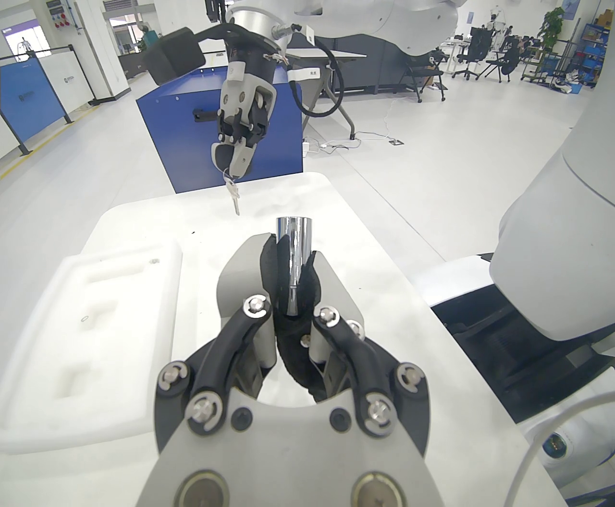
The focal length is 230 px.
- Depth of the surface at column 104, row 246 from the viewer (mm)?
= 476
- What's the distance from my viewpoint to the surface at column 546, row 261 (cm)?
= 26.2
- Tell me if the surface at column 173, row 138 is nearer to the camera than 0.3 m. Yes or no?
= no
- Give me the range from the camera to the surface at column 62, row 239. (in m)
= 1.495
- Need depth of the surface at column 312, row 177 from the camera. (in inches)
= 25.6
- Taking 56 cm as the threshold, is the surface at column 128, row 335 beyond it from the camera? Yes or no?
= no
